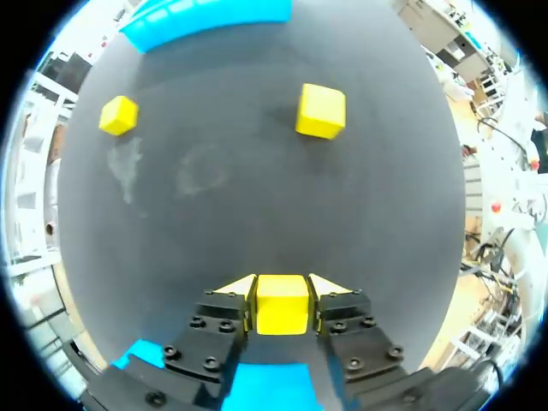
<question>what is distance of the gripped yellow cube @ (282, 306) to the camera
Round it.</question>
<answer>Its depth is about 9 cm.</answer>
<question>How far does the camera sit from pixel (222, 298)? Round it.</question>
<answer>Around 8 cm.</answer>
<question>Estimate the distance between the camera and pixel (318, 150). Round it.</question>
<answer>I'd estimate 14 cm.</answer>
